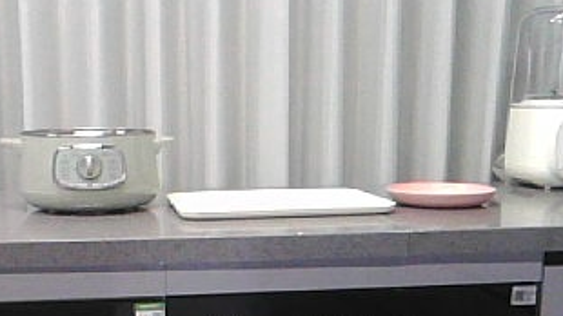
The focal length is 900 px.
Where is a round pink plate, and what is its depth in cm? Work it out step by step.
Position in the image: (420, 193)
Edges: (389, 195), (493, 195)
Span in the image = 493 - 389 = 104 px
Physical span ≈ 17.8 cm
Depth = focal length * physical span / span in the image = 900 * 17.8 / 104 = 154.0 cm
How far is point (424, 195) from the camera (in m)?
1.569
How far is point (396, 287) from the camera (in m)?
1.376
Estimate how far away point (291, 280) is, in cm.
135.0
